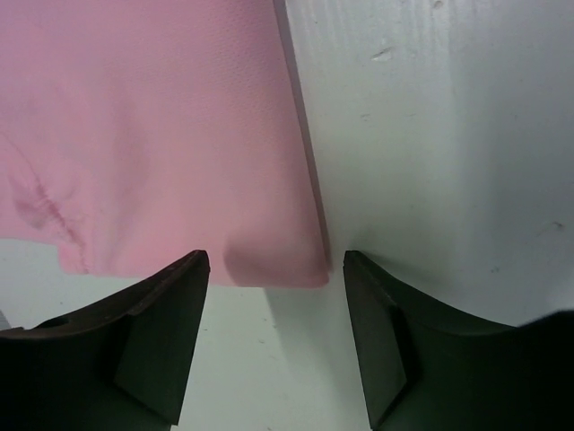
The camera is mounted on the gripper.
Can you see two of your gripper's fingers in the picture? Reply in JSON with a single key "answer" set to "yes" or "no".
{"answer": "yes"}
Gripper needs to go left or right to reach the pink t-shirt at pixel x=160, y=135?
Left
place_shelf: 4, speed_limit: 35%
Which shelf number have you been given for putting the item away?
Shelf 4
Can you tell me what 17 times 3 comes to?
It's 51
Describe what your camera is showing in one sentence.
A piece of pink fabric lies on a pale, slightly marked surface, with two dark gripper fingers near its corner.
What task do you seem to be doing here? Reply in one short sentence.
I seem to be handling or folding a piece of cloth.
